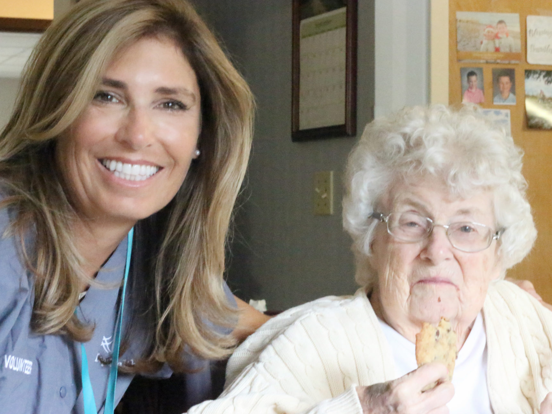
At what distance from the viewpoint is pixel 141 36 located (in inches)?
52.5

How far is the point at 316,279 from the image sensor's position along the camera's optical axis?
2440 millimetres

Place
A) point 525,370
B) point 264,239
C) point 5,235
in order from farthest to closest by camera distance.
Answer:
1. point 264,239
2. point 525,370
3. point 5,235

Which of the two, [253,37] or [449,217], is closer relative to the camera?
[449,217]

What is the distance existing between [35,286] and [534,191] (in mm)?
1759

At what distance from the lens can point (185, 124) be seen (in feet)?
4.57

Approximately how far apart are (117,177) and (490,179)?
2.36 feet

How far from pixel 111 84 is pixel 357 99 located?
111 cm

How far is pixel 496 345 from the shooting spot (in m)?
1.47

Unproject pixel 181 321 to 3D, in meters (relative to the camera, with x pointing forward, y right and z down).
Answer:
(1.51, -0.20, 0.25)

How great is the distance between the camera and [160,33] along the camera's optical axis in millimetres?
1372

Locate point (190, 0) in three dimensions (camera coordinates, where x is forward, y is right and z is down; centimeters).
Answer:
(307, -37, -90)

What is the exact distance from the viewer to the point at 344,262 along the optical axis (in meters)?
2.30

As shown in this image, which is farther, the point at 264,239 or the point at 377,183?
the point at 264,239

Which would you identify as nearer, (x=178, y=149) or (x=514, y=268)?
(x=178, y=149)

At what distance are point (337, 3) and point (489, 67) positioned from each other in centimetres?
54

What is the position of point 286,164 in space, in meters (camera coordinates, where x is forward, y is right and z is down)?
(2.61, 0.04, -0.16)

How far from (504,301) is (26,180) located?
1039mm

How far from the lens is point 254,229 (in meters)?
2.86

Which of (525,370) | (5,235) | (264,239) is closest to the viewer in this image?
(5,235)

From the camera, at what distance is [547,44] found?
2424 mm

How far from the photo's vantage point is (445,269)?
138 cm

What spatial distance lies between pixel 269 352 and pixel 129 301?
37 centimetres
